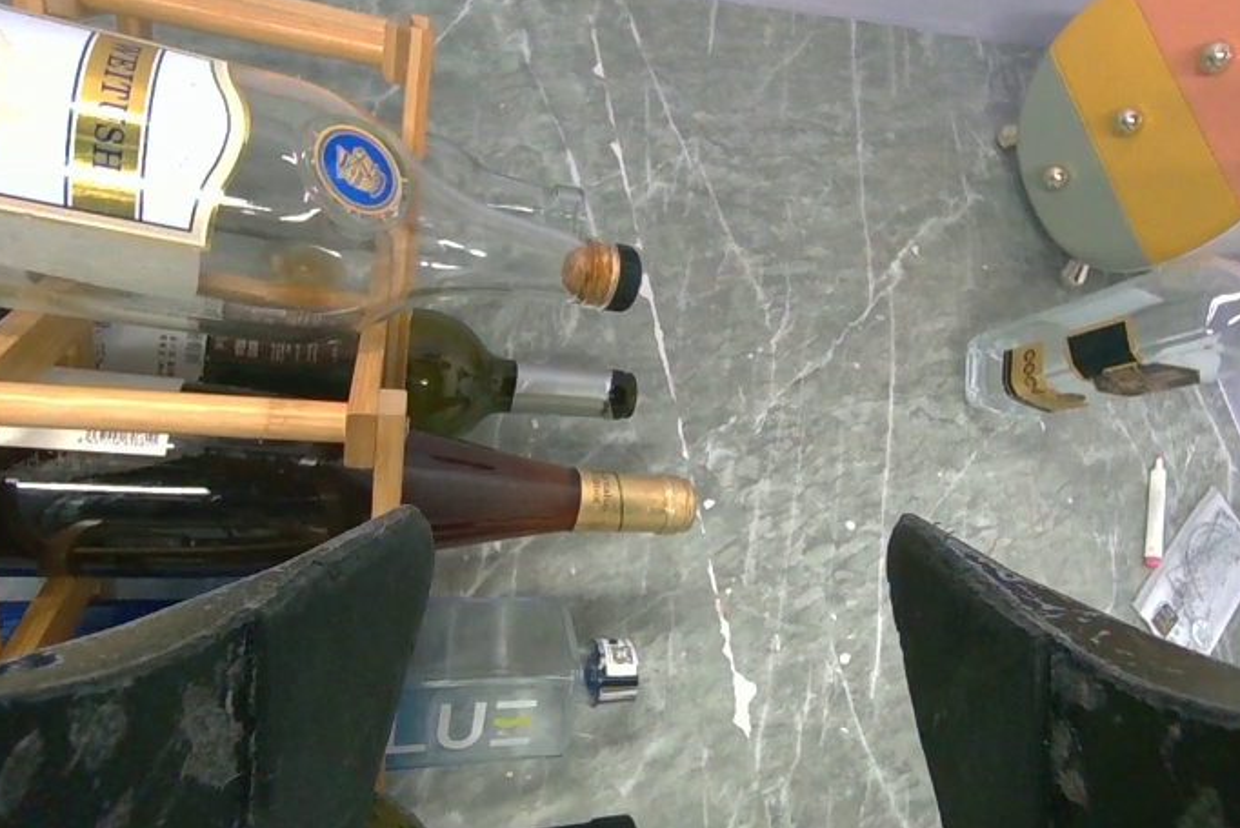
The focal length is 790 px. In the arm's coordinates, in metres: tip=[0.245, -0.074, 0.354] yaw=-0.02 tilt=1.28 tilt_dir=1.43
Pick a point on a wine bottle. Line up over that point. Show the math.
Wine bottle: at (162, 186)
Spot straight below the gripper: (474, 643)
Offset right in the image ≈ -0.120 m
Offset up in the image ≈ 0.101 m
Image right, in the arm's axes = (cos(yaw), sin(yaw)) = (cos(-0.02), sin(-0.02)) = (1.000, -0.020)
Image up, in the arm's axes = (-sin(yaw), cos(yaw)) = (0.020, 1.000)
Move = offset right × image right + offset up × image up = -0.120 × (1.000, -0.020) + 0.101 × (0.020, 1.000) = (-0.118, 0.103) m
New position = tip + move = (0.245, -0.074) + (-0.118, 0.103) = (0.127, 0.029) m
Length of the move = √((-0.118)² + 0.103²) = 0.157 m
Already lined up (within 0.02 m)? 0.157 ≥ 0.02, so no
